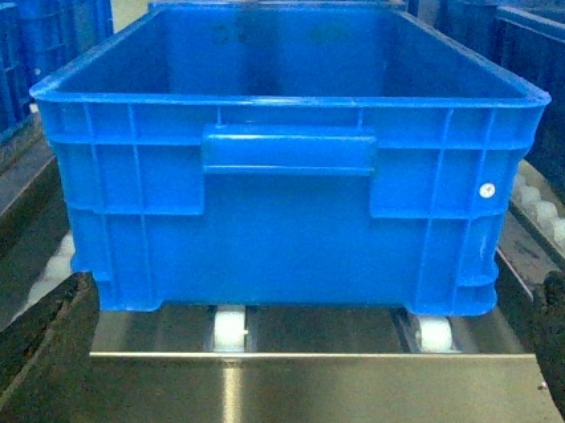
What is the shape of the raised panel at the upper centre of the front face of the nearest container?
The raised panel is a horizontally elongated rectangle.
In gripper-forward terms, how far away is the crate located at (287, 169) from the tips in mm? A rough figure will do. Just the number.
200
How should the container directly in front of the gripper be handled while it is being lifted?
Keep it level and grip it firmly.
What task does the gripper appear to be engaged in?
It appears to be approaching a container in order to pick it up or move it.
